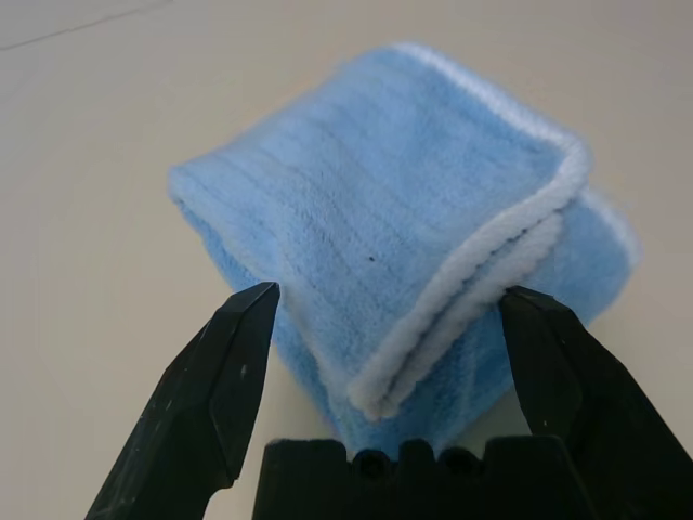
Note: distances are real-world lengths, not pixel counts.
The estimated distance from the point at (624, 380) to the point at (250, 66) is 11.3 in.
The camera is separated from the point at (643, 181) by 8.2 in.
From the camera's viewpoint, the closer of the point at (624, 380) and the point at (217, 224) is the point at (624, 380).
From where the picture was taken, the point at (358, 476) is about 2.6 in away.
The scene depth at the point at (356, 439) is 5.5 in.
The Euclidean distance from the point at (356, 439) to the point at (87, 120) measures 10.5 in.
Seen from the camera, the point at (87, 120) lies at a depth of 10.9 in.
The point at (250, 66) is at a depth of 11.4 in.
